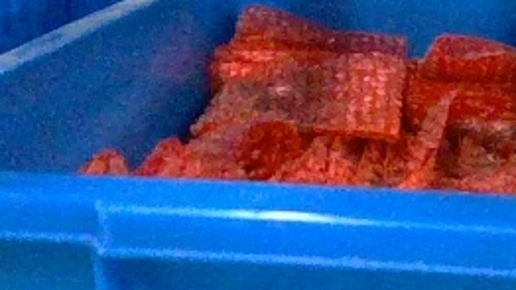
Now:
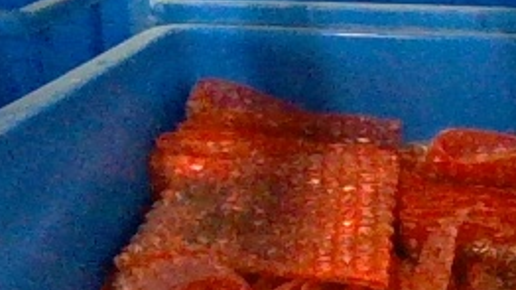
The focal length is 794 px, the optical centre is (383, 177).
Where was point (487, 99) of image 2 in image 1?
[475, 24]
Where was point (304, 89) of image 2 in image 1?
[328, 17]
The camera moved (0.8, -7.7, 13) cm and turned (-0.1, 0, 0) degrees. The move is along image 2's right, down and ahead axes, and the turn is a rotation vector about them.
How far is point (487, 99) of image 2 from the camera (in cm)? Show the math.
Match in image 1: (475, 24)
Lens distortion: small
Corrected for the turn = (475, 24) rotated by (0.1, 0, 0) degrees = (475, 23)
Disparity in y = 23 − 99 = -76 px
Pixels from centre = 23 − 177 = -154 px
Depth = (focal length × move down − pixels from centre × move ahead) ÷ disparity = (794 × (-7.7) − (-154) × 13) ÷ (-76) = (-6113.8 − (-2002)) ÷ (-76) = -4111.8 ÷ (-76) = 54.1 cm
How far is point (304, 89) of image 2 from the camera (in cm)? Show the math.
Match in image 1: (328, 17)
Lens distortion: small
Corrected for the turn = (328, 17) rotated by (0.1, 0, 0) degrees = (328, 16)
Disparity in y = 16 − 89 = -73 px
Pixels from centre = 16 − 177 = -161 px
Depth = (focal length × move down − pixels from centre × move ahead) ÷ disparity = (794 × (-7.7) − (-161) × 13) ÷ (-73) = (-6113.8 − (-2093)) ÷ (-73) = -4020.8 ÷ (-73) = 55.1 cm
